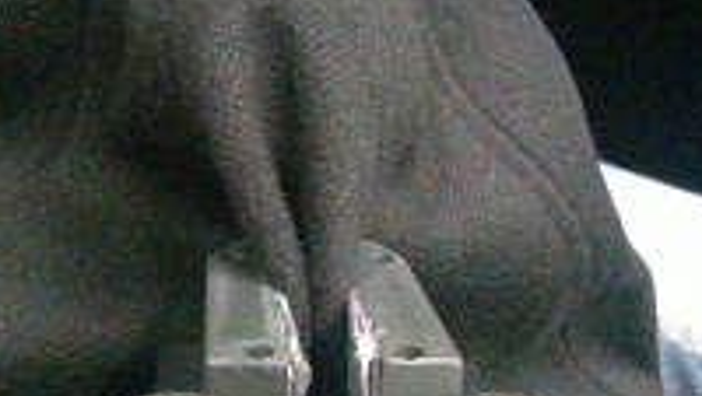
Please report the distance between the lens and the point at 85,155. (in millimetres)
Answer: 119 millimetres.
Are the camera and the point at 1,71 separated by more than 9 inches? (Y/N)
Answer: N.
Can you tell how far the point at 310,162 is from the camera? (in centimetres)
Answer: 9.8 centimetres.
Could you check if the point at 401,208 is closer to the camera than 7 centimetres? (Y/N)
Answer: N.
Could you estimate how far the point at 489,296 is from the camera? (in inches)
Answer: 5.0 inches.
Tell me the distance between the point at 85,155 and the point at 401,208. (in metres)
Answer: 0.051 metres.
